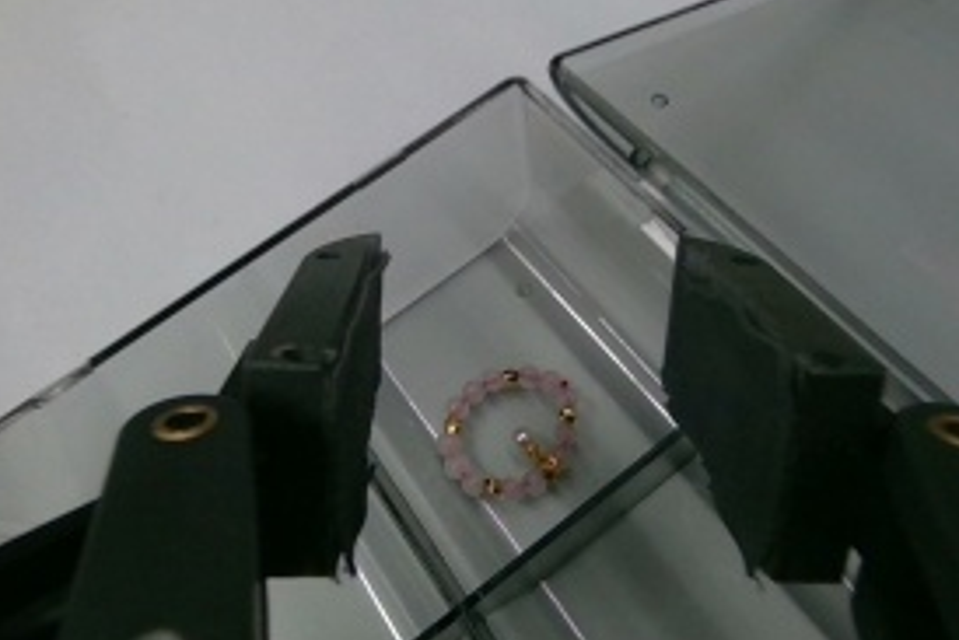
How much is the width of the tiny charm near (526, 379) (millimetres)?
26 mm
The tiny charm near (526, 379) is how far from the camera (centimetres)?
15.4 cm
